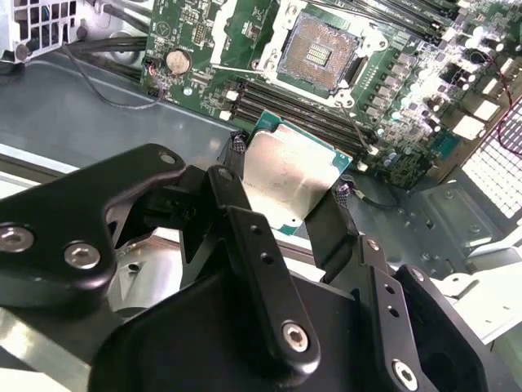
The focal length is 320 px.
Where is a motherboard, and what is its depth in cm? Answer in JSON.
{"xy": [395, 81], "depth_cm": 28.7}
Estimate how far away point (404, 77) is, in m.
0.291
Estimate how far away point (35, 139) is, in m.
0.202
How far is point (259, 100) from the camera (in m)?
0.304
